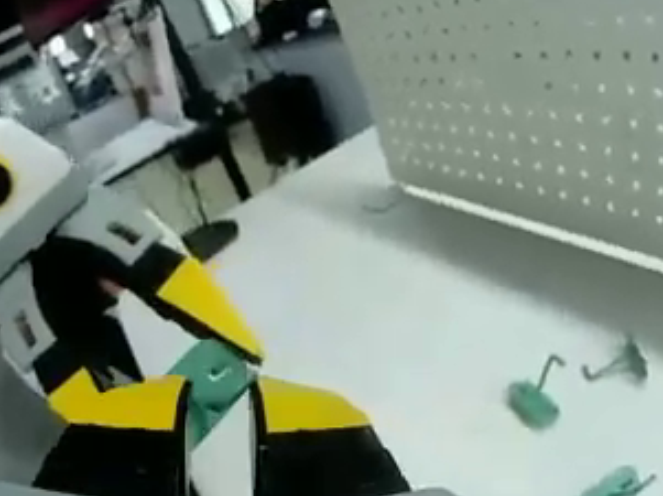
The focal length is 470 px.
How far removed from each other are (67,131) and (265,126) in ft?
7.452

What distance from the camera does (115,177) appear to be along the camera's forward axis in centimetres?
80.8

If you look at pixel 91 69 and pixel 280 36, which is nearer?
pixel 280 36

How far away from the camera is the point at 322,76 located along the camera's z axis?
104.96 inches

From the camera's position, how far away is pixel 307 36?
265.7 centimetres

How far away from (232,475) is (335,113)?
2653 millimetres

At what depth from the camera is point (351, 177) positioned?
27.89 inches

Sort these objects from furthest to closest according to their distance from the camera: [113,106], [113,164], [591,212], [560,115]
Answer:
1. [113,106]
2. [113,164]
3. [591,212]
4. [560,115]

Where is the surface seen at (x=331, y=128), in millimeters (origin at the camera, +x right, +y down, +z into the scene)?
(11, -757, 2939)

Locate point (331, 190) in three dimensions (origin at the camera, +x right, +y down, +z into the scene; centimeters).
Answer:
(0.0, -8.4, 69.3)

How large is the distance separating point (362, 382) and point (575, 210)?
24.3cm

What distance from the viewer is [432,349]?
38.0 centimetres

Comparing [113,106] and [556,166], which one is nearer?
[556,166]

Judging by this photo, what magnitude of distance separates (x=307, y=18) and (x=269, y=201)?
7.945 feet

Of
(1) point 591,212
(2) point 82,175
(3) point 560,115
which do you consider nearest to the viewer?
(2) point 82,175

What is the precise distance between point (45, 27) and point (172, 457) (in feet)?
3.627

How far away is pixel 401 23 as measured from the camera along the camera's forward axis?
0.434m

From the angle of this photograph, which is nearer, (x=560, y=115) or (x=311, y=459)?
(x=311, y=459)

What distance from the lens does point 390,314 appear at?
433 millimetres

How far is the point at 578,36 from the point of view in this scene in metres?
0.293

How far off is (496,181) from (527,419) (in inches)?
9.97

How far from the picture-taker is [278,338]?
451 millimetres

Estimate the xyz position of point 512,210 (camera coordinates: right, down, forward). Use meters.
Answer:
(0.191, -0.032, 0.466)
